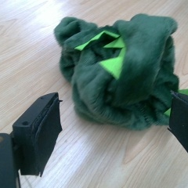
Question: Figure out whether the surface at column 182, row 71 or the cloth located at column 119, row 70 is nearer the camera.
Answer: The cloth located at column 119, row 70.

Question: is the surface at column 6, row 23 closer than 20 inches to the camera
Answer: Yes.

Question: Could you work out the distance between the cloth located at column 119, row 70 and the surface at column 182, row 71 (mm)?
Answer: 146 millimeters.

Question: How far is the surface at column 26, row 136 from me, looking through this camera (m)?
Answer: 0.068 meters.

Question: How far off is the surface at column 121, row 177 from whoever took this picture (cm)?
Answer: 17.6 centimeters.

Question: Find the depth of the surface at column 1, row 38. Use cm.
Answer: 27.0 centimeters.

